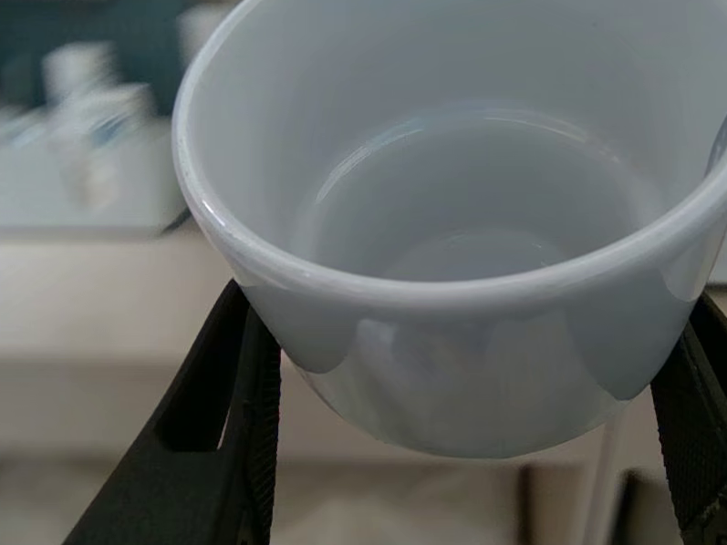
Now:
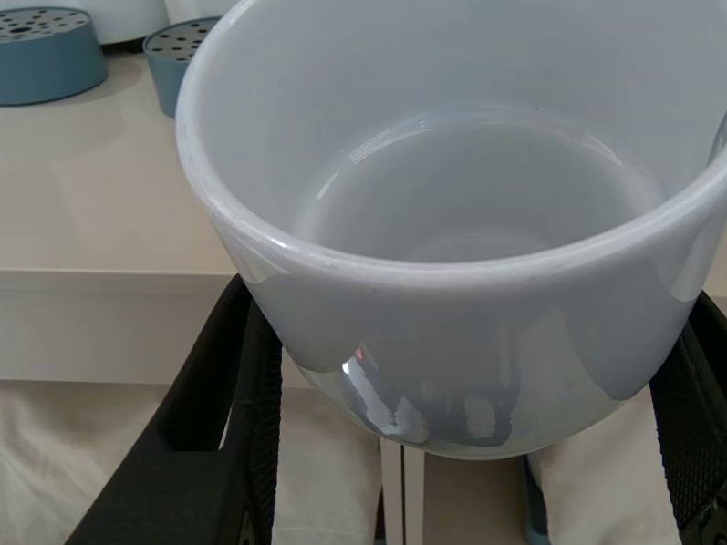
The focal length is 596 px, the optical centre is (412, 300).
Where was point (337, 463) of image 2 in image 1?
out of view
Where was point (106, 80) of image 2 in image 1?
hidden
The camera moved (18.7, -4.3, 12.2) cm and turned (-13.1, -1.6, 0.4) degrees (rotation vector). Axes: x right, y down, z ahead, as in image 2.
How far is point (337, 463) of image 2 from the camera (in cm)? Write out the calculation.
Same point in image 1: out of view, so can't triangulate
Estimated depth ≈ 63.2 cm
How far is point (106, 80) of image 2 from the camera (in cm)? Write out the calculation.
Same point in image 1: hidden, so can't triangulate
Estimated depth ≈ 54.4 cm
